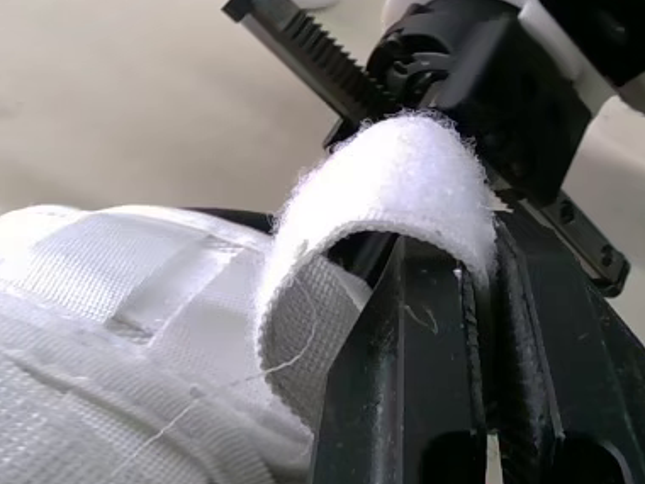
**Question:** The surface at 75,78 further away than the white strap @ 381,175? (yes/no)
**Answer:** yes

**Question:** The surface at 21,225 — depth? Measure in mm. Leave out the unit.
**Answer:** 130

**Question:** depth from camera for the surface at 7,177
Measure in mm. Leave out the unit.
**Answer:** 195

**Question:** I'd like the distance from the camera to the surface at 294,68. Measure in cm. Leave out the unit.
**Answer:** 16.1

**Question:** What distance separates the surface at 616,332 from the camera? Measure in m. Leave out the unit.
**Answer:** 0.067

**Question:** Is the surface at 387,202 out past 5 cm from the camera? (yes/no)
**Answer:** yes

